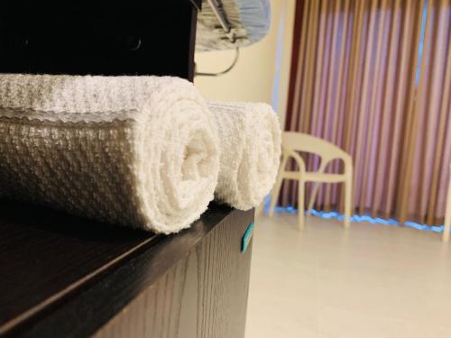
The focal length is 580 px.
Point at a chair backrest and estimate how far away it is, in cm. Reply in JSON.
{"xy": [312, 145], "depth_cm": 477.6}
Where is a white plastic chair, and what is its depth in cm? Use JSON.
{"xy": [312, 176], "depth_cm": 443.5}
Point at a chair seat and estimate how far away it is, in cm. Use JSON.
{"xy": [315, 177], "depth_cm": 443.1}
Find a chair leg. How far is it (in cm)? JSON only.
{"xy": [277, 187], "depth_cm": 467.3}
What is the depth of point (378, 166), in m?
4.866
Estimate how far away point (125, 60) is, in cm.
213.8
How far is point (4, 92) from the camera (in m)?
2.001
